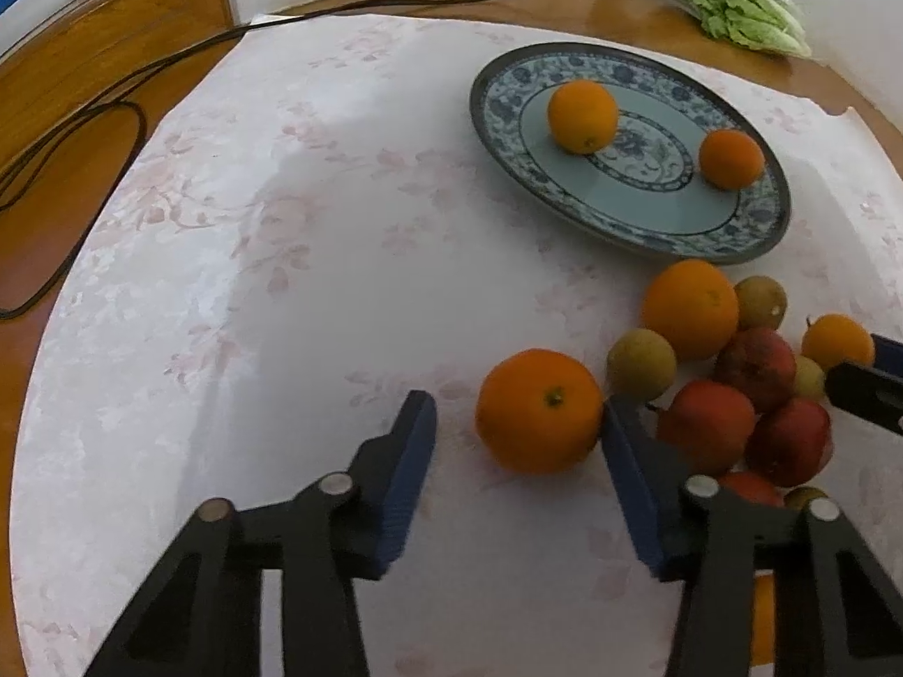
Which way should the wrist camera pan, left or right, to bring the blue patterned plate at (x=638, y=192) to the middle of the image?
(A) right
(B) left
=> (A)
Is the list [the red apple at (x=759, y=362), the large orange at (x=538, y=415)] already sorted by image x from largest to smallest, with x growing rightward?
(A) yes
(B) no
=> (A)
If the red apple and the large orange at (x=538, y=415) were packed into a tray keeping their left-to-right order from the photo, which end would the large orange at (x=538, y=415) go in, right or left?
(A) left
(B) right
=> (A)
